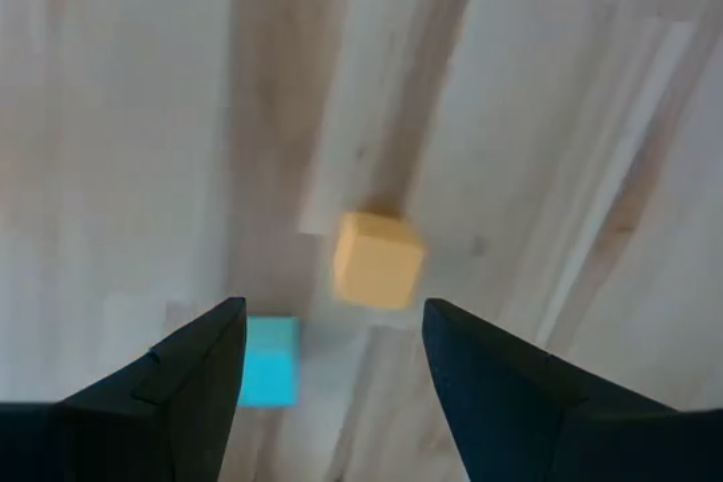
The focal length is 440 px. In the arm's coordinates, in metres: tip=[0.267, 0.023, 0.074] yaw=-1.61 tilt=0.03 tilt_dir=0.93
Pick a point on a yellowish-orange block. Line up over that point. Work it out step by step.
Yellowish-orange block: pixel (378, 259)
Spot straight below the gripper: (331, 220)
Gap right in the picture ≈ 0.017 m
Gap up in the picture ≈ -0.007 m
Picture right, in the arm's axes = (cos(yaw), sin(yaw)) = (cos(-1.61), sin(-1.61)) = (-0.039, -0.999)
Picture up, in the arm's axes = (-sin(yaw), cos(yaw)) = (0.999, -0.039)
Move = gap right × picture right + gap up × picture up = 0.017 × (-0.039, -0.999) + (-0.007) × (0.999, -0.039) = (-0.008, -0.017) m
Goal = tip + move = (0.267, 0.023) + (-0.008, -0.017) = (0.259, 0.006) m
Distance to move = √((-0.008)² + (-0.017)²) = 0.019 m
Lined up before the move (within 0.02 m)? 0.019 < 0.02, so yes
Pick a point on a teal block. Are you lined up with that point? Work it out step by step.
Teal block: pixel (271, 360)
Spot straight below the gripper: (331, 220)
Gap right in the picture ≈ -0.026 m
Gap up in the picture ≈ -0.053 m
Picture right, in the arm's axes = (cos(yaw), sin(yaw)) = (cos(-1.61), sin(-1.61)) = (-0.039, -0.999)
Picture up, in the arm's axes = (-sin(yaw), cos(yaw)) = (0.999, -0.039)
Move = gap right × picture right + gap up × picture up = -0.026 × (-0.039, -0.999) + (-0.053) × (0.999, -0.039) = (-0.052, 0.028) m
Goal = tip + move = (0.267, 0.023) + (-0.052, 0.028) = (0.215, 0.051) m
Distance to move = √((-0.052)² + 0.028²) = 0.059 m
Lined up (within 0.02 m)? 0.059 ≥ 0.02, so no
